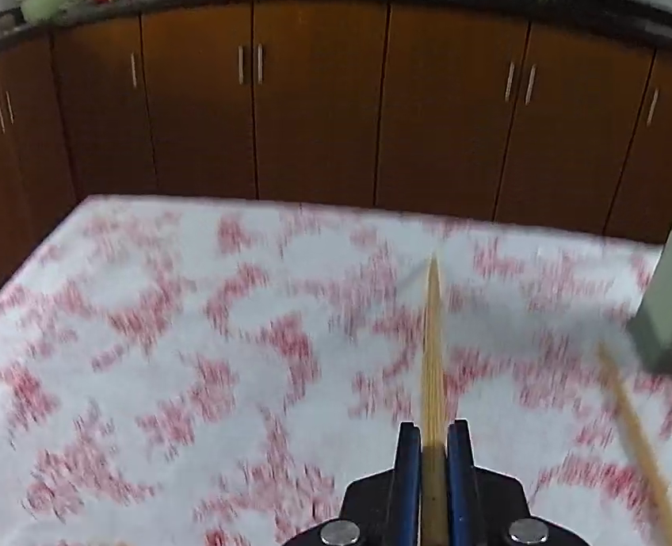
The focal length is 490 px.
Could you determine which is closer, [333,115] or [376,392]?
[376,392]

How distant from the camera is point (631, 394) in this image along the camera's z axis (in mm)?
238

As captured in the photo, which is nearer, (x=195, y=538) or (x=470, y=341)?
(x=195, y=538)

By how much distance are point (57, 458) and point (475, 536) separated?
22.1 centimetres

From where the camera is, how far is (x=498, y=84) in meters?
1.22

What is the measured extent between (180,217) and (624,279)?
357 millimetres

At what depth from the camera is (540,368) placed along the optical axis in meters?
0.26

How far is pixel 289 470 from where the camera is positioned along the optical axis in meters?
0.21

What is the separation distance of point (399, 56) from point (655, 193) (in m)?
0.90

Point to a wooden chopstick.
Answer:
[433,347]

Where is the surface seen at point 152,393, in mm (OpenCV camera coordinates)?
(-102, 62, 247)

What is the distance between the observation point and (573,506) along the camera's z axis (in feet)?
0.61

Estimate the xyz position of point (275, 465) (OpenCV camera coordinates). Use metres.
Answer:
(-0.031, 0.087, 0.214)

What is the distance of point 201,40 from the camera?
1282 millimetres

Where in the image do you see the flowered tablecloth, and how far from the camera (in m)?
[159,371], 0.261 m

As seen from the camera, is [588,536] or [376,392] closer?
[588,536]

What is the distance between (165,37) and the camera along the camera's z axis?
1.29 metres

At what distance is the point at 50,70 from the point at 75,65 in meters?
0.11

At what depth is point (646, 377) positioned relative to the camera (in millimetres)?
248
